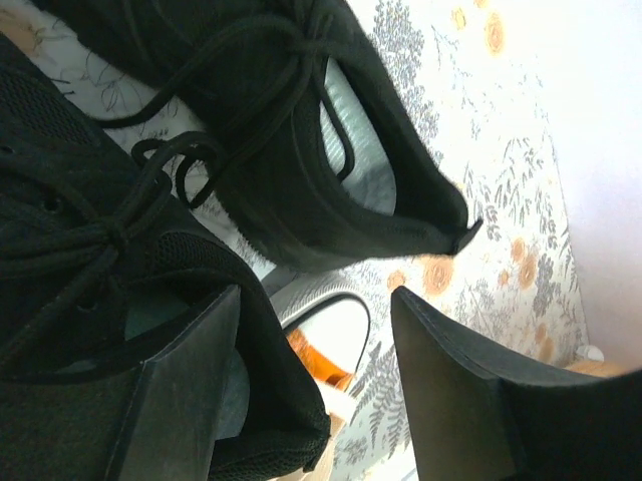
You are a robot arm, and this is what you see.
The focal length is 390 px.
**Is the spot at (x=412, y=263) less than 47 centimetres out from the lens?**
yes

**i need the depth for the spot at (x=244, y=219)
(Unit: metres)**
approx. 0.207 metres

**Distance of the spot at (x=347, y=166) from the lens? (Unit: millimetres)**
approx. 166 millimetres

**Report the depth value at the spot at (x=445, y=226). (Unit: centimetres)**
approx. 17.2 centimetres

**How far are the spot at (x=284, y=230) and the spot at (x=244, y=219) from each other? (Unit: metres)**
approx. 0.032 metres

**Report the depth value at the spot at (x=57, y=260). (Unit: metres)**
approx. 0.096 metres

